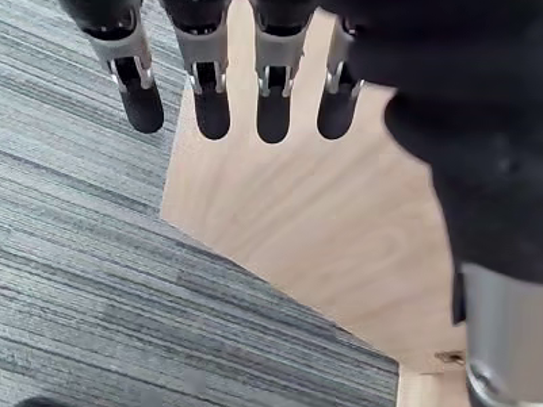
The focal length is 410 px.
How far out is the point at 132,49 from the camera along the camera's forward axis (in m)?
0.125

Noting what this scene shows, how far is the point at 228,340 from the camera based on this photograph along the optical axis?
0.566 meters

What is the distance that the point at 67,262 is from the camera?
21.39 inches

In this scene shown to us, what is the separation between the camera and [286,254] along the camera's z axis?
1.532 feet

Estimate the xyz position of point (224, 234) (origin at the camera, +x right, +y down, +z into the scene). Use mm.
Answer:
(-58, 38, 499)

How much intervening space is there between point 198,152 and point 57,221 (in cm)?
29.7

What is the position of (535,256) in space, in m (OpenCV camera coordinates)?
(0.033, 0.007, 0.053)

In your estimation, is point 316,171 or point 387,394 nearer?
point 316,171

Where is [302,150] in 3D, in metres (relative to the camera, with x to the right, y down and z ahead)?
(0.024, -0.040, 0.313)

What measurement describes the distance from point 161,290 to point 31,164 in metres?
0.260

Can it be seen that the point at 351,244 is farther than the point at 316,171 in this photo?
Yes

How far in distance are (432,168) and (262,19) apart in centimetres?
9.1

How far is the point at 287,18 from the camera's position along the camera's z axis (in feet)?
0.399

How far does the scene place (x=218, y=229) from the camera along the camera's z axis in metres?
0.495

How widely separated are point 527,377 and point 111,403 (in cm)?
53.6

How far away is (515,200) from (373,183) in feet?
0.855

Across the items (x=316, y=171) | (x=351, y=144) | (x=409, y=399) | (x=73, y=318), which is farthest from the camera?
(x=409, y=399)

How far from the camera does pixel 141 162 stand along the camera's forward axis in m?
0.633

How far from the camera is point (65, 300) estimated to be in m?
0.524

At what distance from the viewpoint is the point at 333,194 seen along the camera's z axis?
0.339 metres

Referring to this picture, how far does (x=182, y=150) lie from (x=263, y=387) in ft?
1.146

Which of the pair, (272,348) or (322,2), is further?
(272,348)

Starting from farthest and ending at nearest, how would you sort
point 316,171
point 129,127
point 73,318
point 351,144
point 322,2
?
point 129,127 > point 73,318 > point 316,171 > point 351,144 > point 322,2
